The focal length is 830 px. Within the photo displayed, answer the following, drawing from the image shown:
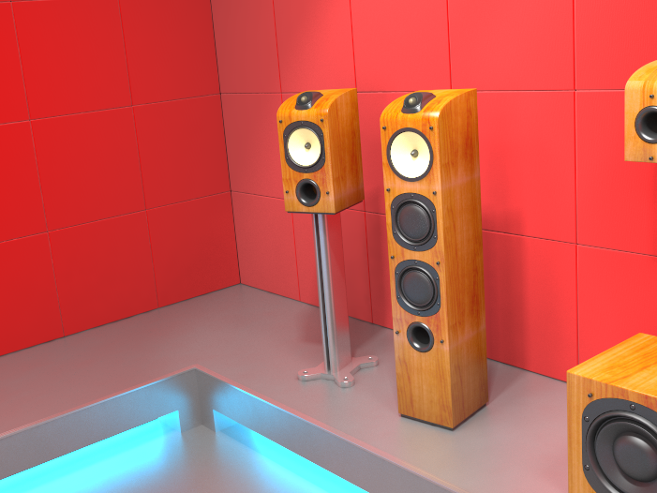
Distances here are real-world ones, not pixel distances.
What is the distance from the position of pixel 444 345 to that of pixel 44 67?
7.02 ft

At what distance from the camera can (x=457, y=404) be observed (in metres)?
2.65

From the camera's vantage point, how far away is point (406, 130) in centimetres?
247

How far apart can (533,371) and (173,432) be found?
141cm

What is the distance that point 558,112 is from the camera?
2.72 meters

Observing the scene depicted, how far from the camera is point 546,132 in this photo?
277 centimetres

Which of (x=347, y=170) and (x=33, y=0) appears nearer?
(x=347, y=170)

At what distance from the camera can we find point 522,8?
108 inches

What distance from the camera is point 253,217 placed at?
4.16 m

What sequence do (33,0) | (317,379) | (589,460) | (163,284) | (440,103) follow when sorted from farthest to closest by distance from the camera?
1. (163,284)
2. (33,0)
3. (317,379)
4. (440,103)
5. (589,460)

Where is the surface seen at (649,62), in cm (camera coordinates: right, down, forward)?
(92, -53, 246)

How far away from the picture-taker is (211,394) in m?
3.25

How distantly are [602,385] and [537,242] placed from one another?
879mm

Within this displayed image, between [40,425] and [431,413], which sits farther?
[40,425]

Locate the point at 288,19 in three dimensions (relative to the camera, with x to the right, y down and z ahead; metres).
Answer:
(-0.18, -1.00, 3.62)

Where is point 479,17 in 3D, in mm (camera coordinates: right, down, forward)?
(513, -782, 2863)

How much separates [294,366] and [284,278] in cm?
88

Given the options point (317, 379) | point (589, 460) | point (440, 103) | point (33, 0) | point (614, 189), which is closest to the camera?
point (589, 460)

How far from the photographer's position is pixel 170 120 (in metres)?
3.97

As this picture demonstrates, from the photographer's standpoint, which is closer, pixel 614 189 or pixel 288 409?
pixel 614 189

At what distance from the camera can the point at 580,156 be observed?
2696 millimetres

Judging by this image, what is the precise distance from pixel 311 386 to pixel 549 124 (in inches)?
48.6

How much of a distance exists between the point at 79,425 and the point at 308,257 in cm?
135
